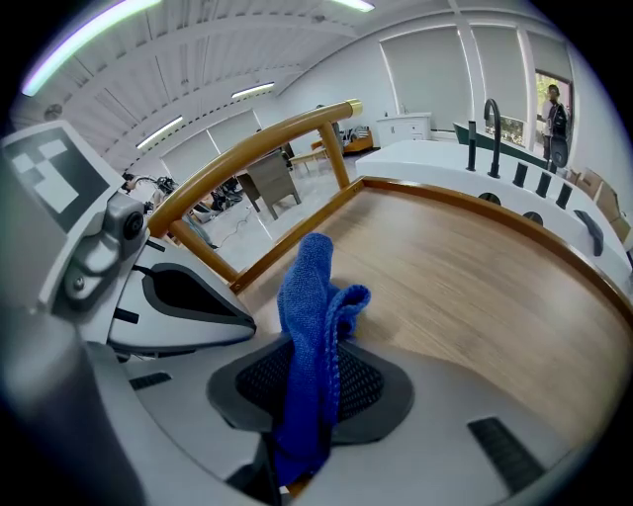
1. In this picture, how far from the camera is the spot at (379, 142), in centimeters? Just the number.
276.4
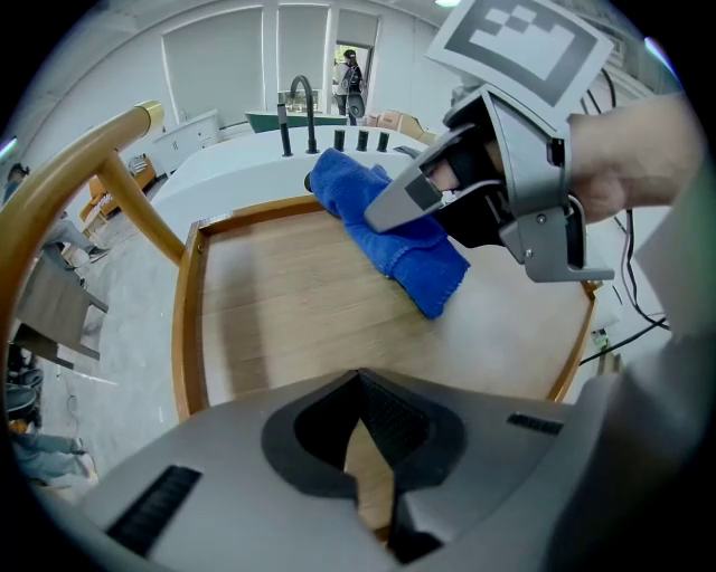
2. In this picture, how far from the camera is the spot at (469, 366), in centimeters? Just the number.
11.5
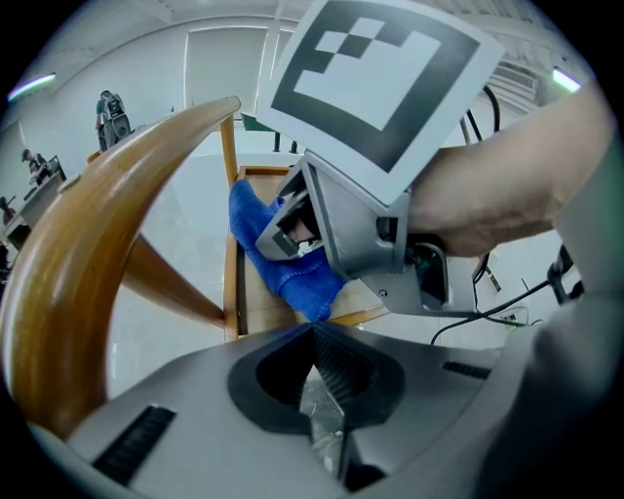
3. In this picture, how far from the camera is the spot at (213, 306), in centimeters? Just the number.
9.4
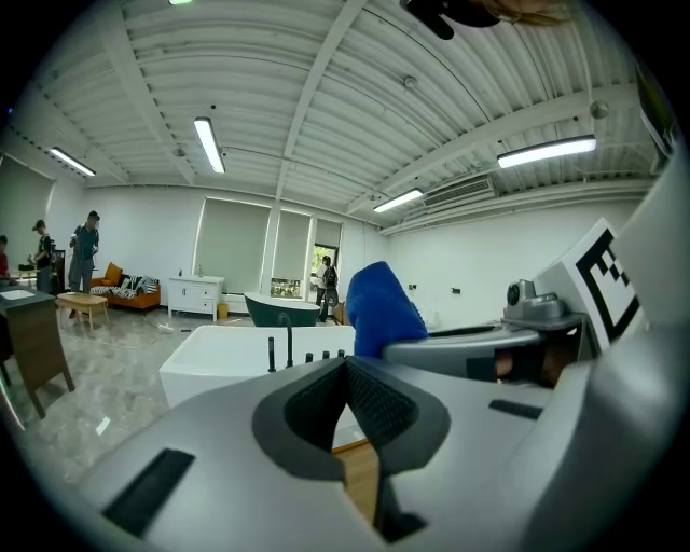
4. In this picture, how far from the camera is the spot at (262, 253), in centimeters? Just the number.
334.7
